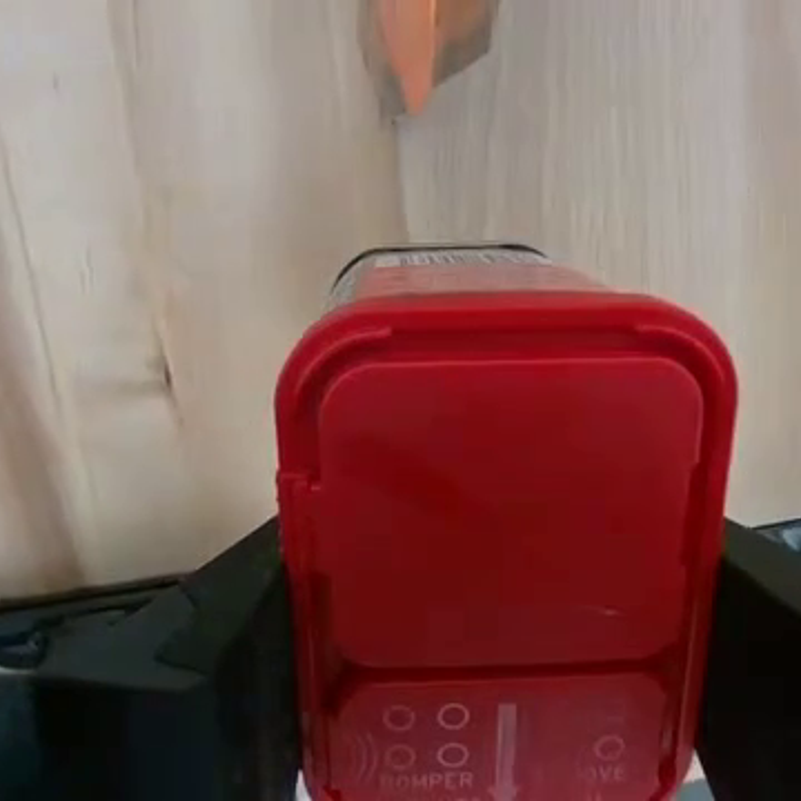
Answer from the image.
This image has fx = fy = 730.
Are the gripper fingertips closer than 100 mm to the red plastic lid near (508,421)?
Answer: yes
